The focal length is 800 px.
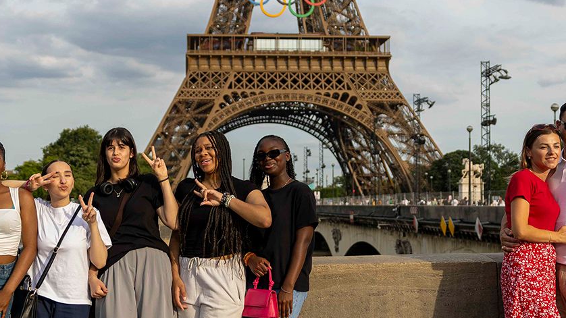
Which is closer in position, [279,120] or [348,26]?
[348,26]

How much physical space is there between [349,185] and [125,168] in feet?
217

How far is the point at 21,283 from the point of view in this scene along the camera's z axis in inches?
178

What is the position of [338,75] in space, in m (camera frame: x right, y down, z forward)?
(3.46, -5.23, 51.57)

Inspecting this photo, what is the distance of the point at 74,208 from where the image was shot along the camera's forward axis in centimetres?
476

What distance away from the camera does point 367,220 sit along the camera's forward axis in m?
40.8

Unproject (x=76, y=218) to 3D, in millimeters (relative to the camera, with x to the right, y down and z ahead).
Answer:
(-1229, 354, 4698)

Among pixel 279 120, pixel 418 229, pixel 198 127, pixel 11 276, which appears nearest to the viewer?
pixel 11 276

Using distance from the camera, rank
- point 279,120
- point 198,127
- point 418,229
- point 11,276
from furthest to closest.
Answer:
point 279,120 → point 198,127 → point 418,229 → point 11,276

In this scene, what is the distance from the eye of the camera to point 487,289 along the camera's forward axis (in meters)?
5.37

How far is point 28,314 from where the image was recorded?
174 inches

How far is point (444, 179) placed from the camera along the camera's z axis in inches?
2282

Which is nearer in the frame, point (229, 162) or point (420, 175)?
point (229, 162)

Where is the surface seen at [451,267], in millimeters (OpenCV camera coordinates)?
(1081, 700, 5322)

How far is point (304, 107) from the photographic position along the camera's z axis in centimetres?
5751

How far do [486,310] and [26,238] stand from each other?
9.71ft

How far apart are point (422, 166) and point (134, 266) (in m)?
47.5

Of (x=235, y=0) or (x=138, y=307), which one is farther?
(x=235, y=0)

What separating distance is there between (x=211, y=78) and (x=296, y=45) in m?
6.17

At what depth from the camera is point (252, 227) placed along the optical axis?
4837 millimetres

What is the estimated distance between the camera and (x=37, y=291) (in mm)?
4520

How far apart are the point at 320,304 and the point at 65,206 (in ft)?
5.61

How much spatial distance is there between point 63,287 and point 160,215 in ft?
2.37
